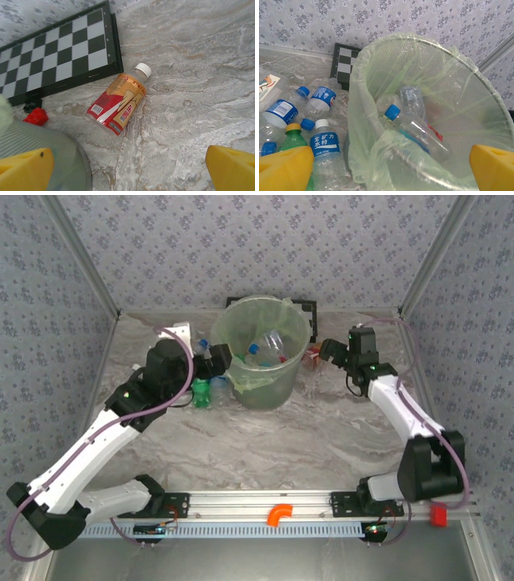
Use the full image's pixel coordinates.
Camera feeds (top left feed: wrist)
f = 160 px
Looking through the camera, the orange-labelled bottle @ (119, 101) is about 9.3 inches away.
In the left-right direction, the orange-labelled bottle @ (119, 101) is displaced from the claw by 0.5 inches to the left.
